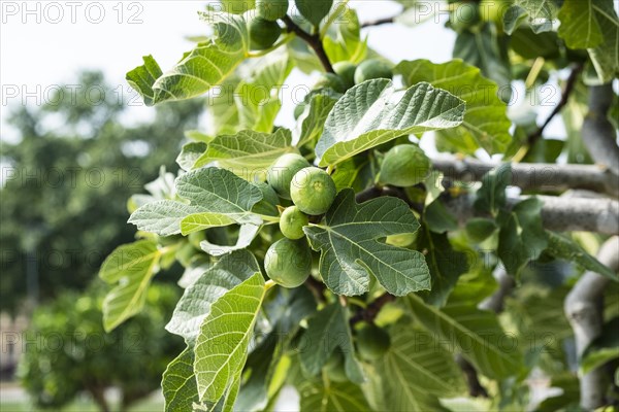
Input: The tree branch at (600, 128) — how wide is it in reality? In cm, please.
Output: The span of the tree branch at (600, 128) from edge to edge is 3.5 centimeters.
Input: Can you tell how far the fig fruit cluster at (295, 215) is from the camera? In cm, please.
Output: The fig fruit cluster at (295, 215) sits 75.1 centimeters from the camera.
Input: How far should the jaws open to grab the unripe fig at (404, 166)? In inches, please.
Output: To fit around the unripe fig at (404, 166), the fingers should spread 1.6 inches.
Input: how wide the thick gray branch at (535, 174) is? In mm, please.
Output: A gripper closing on the thick gray branch at (535, 174) needs an opening of about 24 millimeters.
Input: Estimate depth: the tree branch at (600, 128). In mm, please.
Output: Seen from the camera, the tree branch at (600, 128) lies at a depth of 1134 millimeters.
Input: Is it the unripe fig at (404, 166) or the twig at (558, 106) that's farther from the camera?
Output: Comparing the twig at (558, 106) and the unripe fig at (404, 166), the more distant object is the twig.
